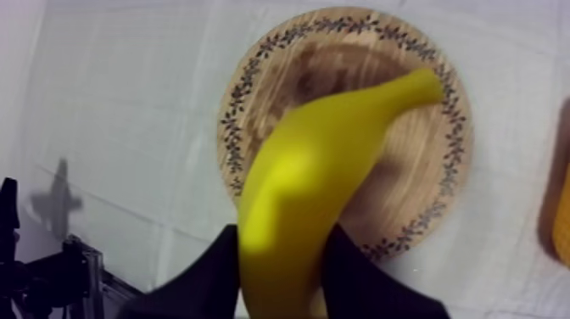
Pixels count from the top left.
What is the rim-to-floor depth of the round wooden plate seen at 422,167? 12 mm
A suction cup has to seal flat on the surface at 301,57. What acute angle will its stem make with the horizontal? 83°
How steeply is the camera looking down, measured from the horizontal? 74°
